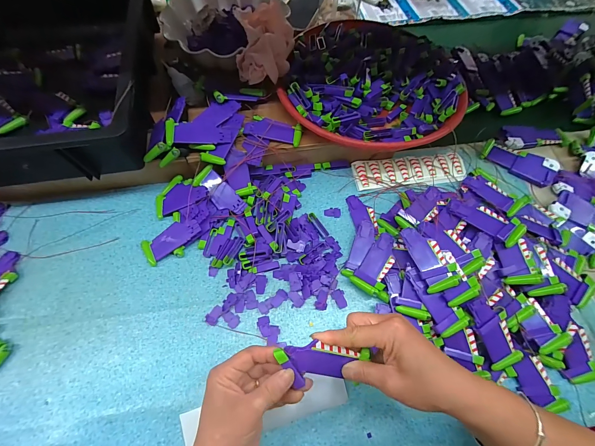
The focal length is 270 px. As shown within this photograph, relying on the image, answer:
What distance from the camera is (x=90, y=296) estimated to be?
380 mm

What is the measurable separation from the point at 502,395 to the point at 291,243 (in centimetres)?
27.8

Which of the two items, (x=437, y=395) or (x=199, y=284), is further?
(x=199, y=284)

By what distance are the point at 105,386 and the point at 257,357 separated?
21.5cm

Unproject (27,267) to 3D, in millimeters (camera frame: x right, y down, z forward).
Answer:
(-392, 65, 394)

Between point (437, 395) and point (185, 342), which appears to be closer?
point (437, 395)

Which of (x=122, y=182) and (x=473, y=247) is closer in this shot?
(x=473, y=247)

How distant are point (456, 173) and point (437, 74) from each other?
0.563 feet

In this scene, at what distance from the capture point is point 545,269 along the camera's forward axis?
0.357 m

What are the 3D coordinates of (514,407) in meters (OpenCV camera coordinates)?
(0.187, 0.159, 0.233)

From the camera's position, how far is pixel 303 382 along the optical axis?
0.275 metres

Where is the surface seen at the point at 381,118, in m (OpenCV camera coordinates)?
(0.138, -0.173, 0.446)

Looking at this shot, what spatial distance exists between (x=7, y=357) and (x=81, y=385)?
10.8 cm

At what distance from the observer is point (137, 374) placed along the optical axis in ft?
1.122

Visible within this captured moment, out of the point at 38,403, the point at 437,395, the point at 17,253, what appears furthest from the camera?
the point at 17,253

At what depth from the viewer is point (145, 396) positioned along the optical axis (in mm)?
332

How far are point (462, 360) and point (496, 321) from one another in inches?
2.57

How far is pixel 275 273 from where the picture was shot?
401 millimetres

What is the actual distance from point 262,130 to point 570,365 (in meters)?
0.525

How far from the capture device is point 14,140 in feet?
0.987

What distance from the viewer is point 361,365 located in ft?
0.868

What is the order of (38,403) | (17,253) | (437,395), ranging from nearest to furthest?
1. (437,395)
2. (38,403)
3. (17,253)

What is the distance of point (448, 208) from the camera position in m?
0.410
